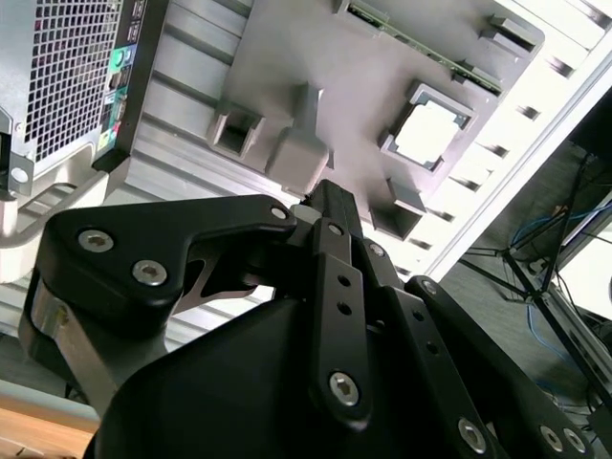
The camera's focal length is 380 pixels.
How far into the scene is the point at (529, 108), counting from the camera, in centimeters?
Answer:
33.0 centimeters
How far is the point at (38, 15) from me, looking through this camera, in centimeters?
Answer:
17.7 centimeters
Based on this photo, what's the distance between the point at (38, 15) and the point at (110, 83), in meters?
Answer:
0.106 meters
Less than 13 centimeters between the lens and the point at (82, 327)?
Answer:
yes
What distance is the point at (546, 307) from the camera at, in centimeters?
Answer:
102.8 centimeters
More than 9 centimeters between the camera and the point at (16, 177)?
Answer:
yes
